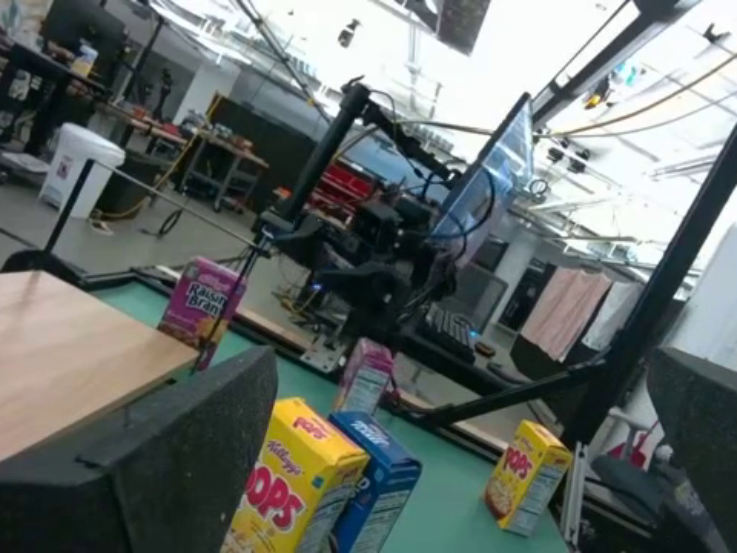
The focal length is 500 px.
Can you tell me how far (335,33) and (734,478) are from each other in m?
4.916

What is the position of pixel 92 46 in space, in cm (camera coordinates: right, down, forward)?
(-207.6, -174.2, 399.2)

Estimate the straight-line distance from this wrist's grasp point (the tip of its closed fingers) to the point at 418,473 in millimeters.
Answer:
283

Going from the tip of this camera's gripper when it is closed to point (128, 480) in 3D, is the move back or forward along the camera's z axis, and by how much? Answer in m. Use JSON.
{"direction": "back", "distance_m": 0.044}

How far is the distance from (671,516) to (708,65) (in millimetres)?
3455

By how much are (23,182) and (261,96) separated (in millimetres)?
1952

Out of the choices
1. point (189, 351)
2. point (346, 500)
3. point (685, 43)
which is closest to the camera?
point (346, 500)

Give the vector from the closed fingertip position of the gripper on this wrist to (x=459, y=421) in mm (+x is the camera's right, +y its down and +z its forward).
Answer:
(135, 228, 729)

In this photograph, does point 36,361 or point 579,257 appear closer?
point 36,361

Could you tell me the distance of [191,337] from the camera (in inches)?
21.64

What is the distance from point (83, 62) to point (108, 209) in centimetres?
119.0

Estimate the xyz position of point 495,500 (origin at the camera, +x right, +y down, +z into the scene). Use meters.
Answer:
(0.156, 0.275, 0.594)

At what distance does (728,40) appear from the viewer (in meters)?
2.799

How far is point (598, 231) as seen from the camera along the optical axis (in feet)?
14.056

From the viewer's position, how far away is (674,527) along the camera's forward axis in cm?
66.4

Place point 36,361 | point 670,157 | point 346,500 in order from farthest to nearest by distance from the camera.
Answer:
point 670,157, point 36,361, point 346,500

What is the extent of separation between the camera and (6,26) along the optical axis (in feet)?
11.739

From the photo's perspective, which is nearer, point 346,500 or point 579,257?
point 346,500

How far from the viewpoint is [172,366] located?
0.500 m

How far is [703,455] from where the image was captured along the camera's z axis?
0.269 ft

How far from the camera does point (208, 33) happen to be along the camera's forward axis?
4.395 metres

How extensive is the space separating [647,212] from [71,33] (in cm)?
480.5

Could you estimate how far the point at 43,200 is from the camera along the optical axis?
3.469 meters

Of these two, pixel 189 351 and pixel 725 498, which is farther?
pixel 189 351

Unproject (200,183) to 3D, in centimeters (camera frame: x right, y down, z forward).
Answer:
(-140.2, -78.3, 435.6)

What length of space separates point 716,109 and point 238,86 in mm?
3900

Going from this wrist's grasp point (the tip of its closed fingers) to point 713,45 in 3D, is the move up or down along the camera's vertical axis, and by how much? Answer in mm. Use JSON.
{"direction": "up", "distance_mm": 1475}
